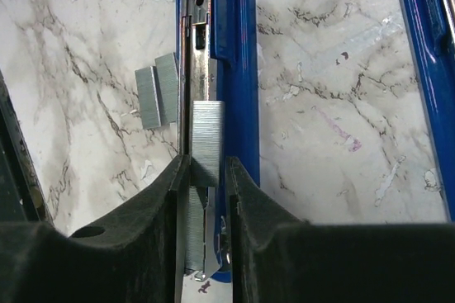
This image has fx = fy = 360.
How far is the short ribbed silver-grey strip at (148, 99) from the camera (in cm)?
19.5
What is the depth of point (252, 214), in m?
0.085
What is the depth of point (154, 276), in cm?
7.3
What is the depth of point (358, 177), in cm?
15.3
